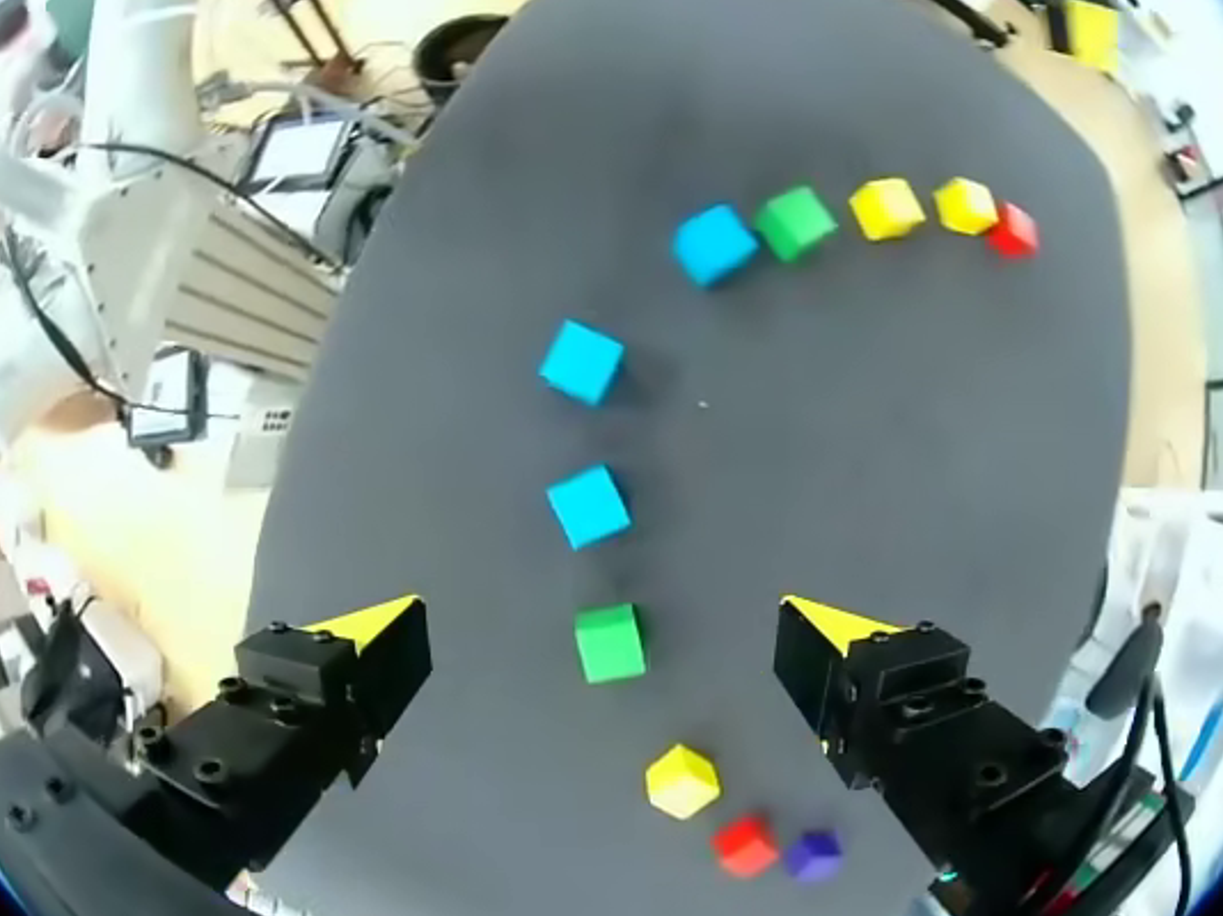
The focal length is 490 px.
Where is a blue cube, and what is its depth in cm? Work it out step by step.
Location: (587, 502)
Edges: (573, 476), (604, 537)
Size in the image = √((604 − 573)² + (537 − 476)²) = 68 px
Real size ≈ 3.2 cm
Depth = focal length × real size / size in the image = 490 × 3.2 / 68 = 23.1 cm
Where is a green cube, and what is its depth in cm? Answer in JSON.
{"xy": [608, 633], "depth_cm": 22.2}
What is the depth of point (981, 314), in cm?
26.7
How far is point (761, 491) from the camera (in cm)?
25.6
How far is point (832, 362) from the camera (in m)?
0.26
